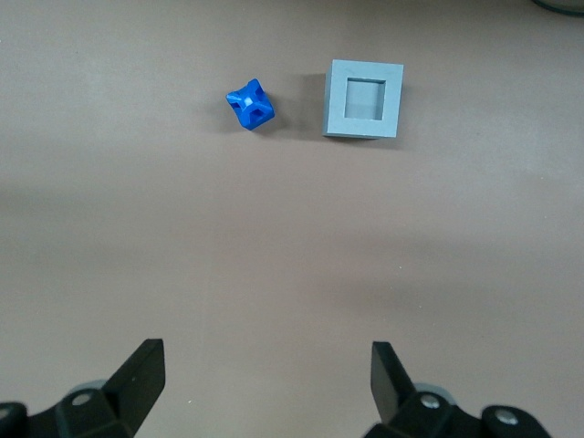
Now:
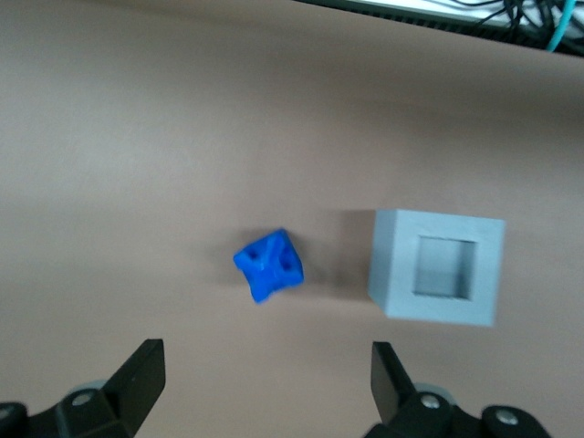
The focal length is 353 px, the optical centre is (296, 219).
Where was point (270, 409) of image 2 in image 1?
[259, 218]
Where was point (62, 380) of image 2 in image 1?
[116, 205]
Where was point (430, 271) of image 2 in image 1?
[357, 104]
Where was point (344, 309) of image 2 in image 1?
[306, 147]
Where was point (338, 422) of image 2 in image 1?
[305, 226]
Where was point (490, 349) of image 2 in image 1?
[408, 171]
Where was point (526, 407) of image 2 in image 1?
[432, 210]
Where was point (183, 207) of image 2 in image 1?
[189, 77]
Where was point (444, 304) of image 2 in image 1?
[365, 123]
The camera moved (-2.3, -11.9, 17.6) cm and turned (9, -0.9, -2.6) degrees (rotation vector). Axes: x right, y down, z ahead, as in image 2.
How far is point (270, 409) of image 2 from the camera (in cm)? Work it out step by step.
In image 1: (259, 218)
Lens distortion: small
Corrected for the turn = (259, 218) rotated by (-9, 0.9, 2.6) degrees = (263, 272)
Shift in y = 272 - 409 = -137 px
Pixels from centre = 272 - 219 = 53 px
Depth = (focal length · move down - pixels from centre · move ahead) / shift = (353 · (-11.9) - 53 · 17.6) / (-137) = (-4200.7 - 932.8) / (-137) = -5133.5 / (-137) = 37.5 cm
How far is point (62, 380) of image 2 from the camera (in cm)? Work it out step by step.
In image 1: (116, 205)
Lens distortion: small
Corrected for the turn = (116, 205) rotated by (-9, 0.9, 2.6) degrees = (122, 252)
Shift in y = 252 - 380 = -128 px
Pixels from centre = 252 - 219 = 33 px
Depth = (focal length · move down - pixels from centre · move ahead) / shift = (353 · (-11.9) - 33 · 17.6) / (-128) = (-4200.7 - 580.8) / (-128) = -4781.5 / (-128) = 37.4 cm
